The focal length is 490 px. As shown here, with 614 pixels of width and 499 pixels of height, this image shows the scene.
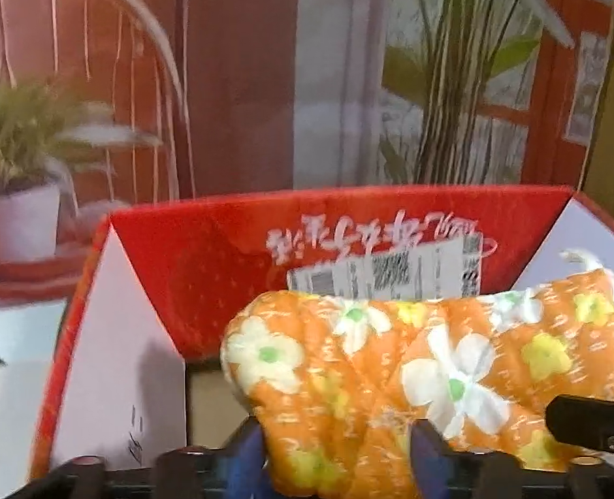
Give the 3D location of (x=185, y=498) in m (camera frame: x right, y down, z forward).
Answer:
(-0.022, 0.044, 0.077)

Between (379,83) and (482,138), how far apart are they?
5.76 inches

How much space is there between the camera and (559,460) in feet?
0.518

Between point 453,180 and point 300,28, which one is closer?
point 300,28

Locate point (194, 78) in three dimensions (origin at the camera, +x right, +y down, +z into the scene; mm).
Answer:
(-113, -174, 464)

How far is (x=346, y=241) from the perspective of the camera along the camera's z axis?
29.7 cm

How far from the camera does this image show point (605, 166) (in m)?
0.589

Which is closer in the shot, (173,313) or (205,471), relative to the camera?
(205,471)

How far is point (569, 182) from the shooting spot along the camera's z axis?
60.3 centimetres

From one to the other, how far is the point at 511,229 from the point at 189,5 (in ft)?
1.163

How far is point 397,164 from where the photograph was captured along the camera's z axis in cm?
56.0

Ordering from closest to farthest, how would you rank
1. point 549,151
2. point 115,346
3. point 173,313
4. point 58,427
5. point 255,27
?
point 58,427 → point 115,346 → point 173,313 → point 255,27 → point 549,151

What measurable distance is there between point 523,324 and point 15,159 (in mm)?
504

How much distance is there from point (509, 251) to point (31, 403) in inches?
14.25

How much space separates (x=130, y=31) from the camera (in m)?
0.423

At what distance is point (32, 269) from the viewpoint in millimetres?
523

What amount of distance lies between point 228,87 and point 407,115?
198 millimetres

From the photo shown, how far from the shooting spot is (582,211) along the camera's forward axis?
0.297 meters

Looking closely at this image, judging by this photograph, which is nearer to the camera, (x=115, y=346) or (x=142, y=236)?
(x=115, y=346)

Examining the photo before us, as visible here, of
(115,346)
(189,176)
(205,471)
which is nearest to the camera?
(205,471)

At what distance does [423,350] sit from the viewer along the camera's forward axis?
0.175 m

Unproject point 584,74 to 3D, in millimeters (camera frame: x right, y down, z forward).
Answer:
(346, -236, 525)

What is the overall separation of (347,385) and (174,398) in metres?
0.152
